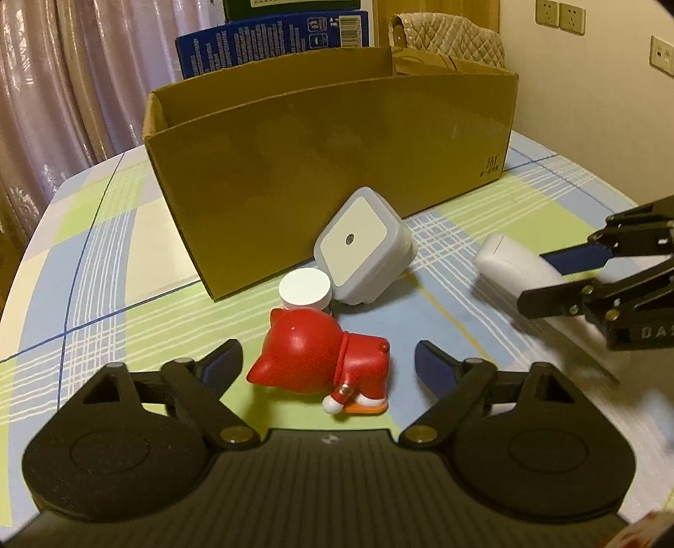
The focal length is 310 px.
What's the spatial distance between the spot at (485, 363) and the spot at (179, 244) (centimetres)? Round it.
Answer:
About 27 cm.
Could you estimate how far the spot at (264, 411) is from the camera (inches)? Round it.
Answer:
About 6 in from the camera.
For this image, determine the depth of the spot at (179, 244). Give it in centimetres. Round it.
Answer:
About 27 cm.
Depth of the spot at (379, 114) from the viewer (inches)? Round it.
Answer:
7 in.
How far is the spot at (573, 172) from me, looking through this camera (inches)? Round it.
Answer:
I'd estimate 13 in.
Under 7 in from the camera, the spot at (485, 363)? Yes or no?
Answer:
yes
